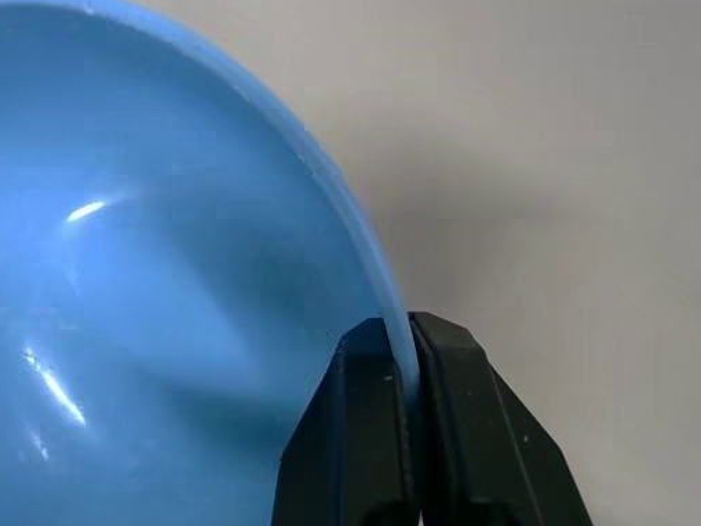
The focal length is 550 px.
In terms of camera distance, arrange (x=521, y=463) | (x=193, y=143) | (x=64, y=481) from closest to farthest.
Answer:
(x=521, y=463)
(x=193, y=143)
(x=64, y=481)

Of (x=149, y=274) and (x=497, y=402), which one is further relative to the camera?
(x=149, y=274)

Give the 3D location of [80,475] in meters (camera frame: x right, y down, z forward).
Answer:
(-0.070, 0.055, 0.137)

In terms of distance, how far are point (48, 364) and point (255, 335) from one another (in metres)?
0.058

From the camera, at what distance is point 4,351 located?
137 millimetres

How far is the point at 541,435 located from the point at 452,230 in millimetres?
84

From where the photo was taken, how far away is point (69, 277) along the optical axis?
0.134 m

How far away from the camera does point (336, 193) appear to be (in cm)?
7.6

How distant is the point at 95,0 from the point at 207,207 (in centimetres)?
5.4

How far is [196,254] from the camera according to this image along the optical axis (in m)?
0.126

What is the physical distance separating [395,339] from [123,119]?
0.074 metres

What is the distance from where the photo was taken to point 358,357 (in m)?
0.073

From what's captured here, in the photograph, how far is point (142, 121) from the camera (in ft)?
0.358

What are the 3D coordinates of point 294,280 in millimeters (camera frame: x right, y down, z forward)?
(-12, 4, 116)

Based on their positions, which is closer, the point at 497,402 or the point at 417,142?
the point at 497,402

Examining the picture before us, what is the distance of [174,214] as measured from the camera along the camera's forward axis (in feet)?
0.407

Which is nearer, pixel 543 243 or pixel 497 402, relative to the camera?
pixel 497 402

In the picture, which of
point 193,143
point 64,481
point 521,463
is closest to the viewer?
point 521,463

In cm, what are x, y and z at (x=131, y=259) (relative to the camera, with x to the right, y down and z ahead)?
(-5.3, -0.1, 13.1)

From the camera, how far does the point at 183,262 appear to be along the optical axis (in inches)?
5.04

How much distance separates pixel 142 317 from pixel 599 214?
11.2 cm

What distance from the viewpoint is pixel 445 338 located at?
3.06 inches

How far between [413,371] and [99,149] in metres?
0.087
